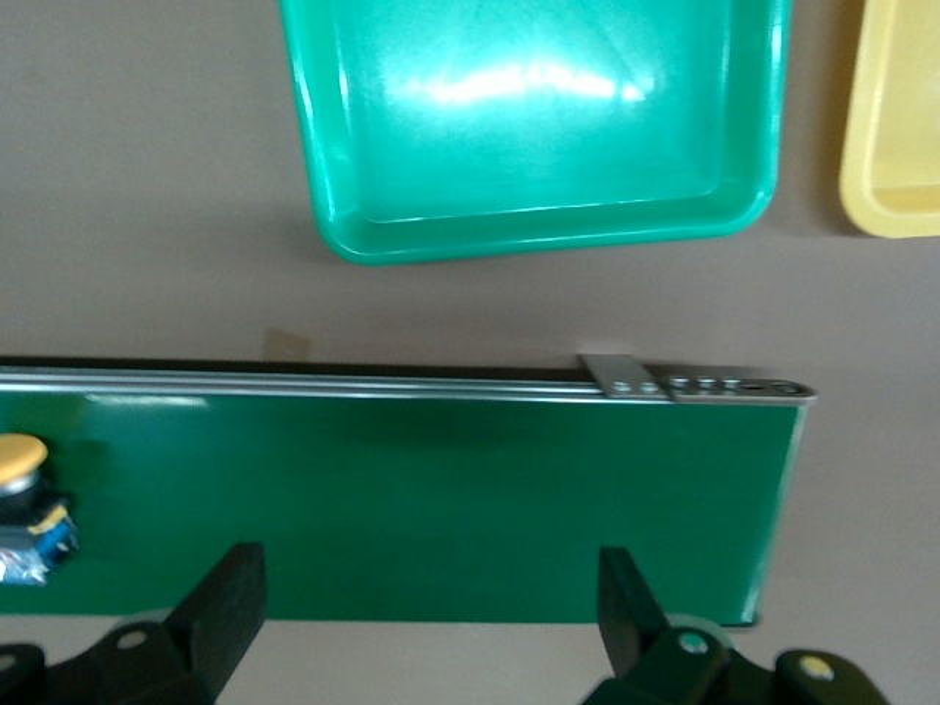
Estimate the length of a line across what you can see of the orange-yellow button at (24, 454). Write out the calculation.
Real size ≈ 2.2 cm
Edges: (24, 435), (24, 476)
Apparent size = 476 - 435 = 41 px
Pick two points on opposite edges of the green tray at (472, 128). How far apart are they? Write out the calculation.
Real size ≈ 25.1 cm
Edges: (301, 132), (779, 132)
Apparent size = 779 - 301 = 478 px
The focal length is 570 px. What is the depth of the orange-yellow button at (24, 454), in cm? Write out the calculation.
Distance from the camera = focal length * real size / apparent size = 570 * 2.2 / 41 = 30.6 cm
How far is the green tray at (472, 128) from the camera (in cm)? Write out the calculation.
Distance from the camera = focal length * real size / apparent size = 570 * 25.1 / 478 = 29.9 cm
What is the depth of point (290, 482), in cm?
31.4
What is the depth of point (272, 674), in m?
0.450
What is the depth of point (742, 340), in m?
0.360
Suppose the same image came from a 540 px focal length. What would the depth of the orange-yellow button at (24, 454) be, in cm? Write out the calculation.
Distance from the camera = focal length * real size / apparent size = 540 * 2.2 / 41 = 29.0 cm
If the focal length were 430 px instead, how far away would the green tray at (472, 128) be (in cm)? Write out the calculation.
Distance from the camera = focal length * real size / apparent size = 430 * 25.1 / 478 = 22.6 cm
